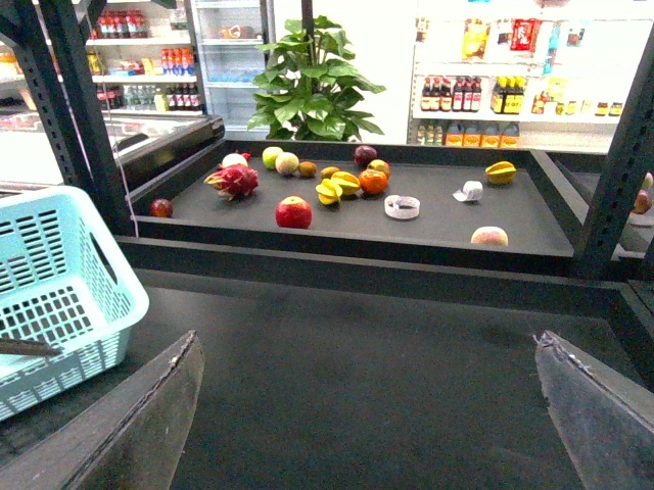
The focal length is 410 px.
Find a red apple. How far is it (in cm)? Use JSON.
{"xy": [293, 209], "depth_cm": 105.2}
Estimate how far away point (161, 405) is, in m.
0.08
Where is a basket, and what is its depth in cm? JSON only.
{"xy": [74, 296], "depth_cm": 75.2}
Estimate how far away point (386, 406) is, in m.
0.60
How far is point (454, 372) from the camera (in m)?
0.65
